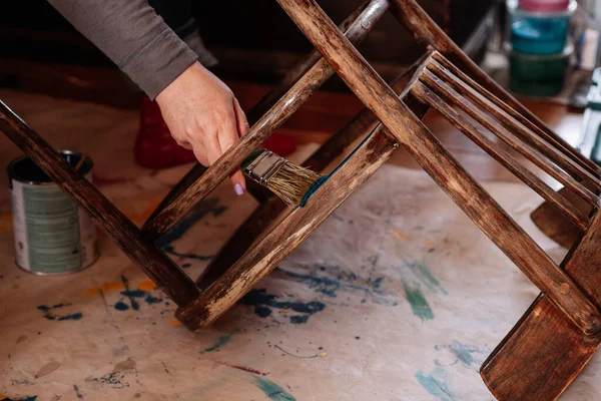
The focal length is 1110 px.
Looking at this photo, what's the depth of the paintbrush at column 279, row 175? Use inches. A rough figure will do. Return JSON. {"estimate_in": 44}
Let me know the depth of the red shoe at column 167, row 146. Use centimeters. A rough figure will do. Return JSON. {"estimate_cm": 159}
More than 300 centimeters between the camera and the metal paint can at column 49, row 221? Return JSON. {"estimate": false}
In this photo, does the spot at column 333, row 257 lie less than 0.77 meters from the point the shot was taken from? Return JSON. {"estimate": false}
